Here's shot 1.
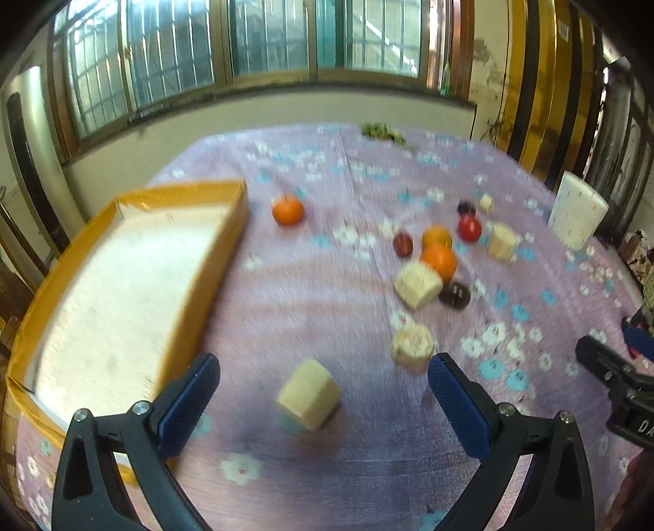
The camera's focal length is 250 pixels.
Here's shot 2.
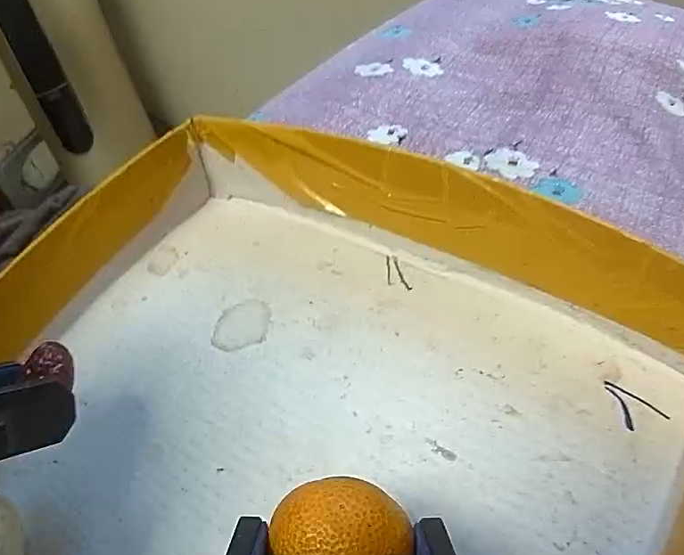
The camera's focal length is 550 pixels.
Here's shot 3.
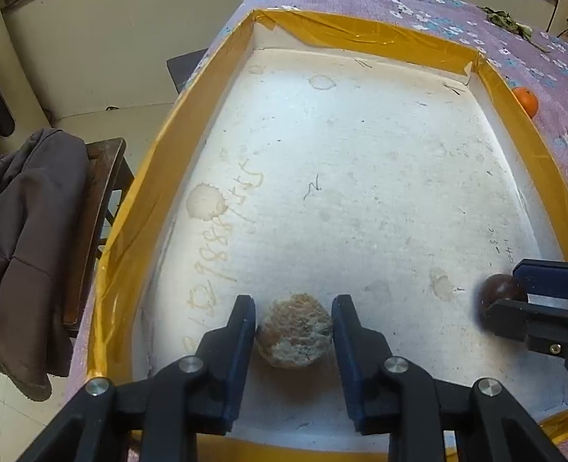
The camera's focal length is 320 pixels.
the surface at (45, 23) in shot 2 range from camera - 134cm.
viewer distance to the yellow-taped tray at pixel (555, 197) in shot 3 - 14cm.
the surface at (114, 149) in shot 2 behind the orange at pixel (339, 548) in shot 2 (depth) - 161cm.
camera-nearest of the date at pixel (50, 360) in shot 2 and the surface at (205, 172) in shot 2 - The date at pixel (50, 360) in shot 2.
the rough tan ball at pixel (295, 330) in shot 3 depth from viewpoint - 11cm.
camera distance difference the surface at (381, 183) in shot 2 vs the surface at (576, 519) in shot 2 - 7cm.
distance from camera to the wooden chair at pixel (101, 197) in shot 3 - 53cm.
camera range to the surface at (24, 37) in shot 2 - 132cm.
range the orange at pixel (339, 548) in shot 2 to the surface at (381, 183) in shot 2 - 13cm.
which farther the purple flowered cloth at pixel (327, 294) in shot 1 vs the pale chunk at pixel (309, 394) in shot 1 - The purple flowered cloth.
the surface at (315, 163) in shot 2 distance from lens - 21cm.
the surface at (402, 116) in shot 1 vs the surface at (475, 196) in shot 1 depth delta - 74cm.
